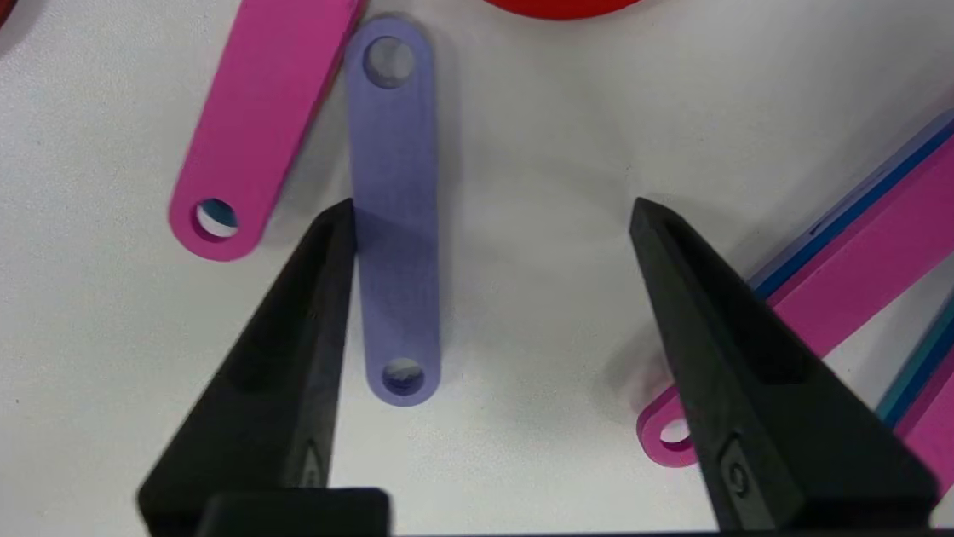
Question: Which way in the image, up or down, should the robot move the purple bar located at (393, 210) to put it at the pink bar located at (283, 91)?
Answer: Up.

Question: is the purple bar located at (393, 210) narrow enough for a gripper opening of 3cm? (yes/no)
Answer: Yes.

